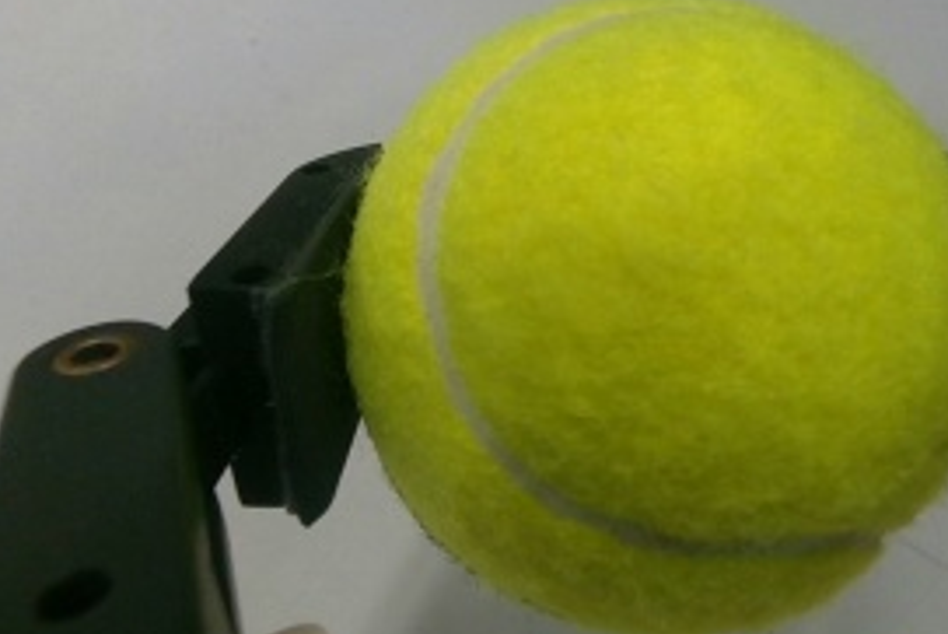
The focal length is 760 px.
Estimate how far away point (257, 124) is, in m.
0.200
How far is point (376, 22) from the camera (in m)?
0.226
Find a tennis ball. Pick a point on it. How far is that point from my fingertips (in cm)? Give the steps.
Where the fingertips would meet: at (623, 233), depth ~ 10.8 cm
Tennis ball: at (666, 274), depth ~ 4.9 cm
Ahead = object depth - fingertip depth = 4.9 - 10.8 = -5.9 cm
Right of the fingertips ~ 0.0 cm
Down from the fingertips ~ 0.5 cm
Straight-line distance = sqrt(ahead**2 + right**2 + down**2) = sqrt((-5.9)**2 + 0.0**2 + 0.5**2) = 5.9 cm
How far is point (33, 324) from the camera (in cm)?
16.4
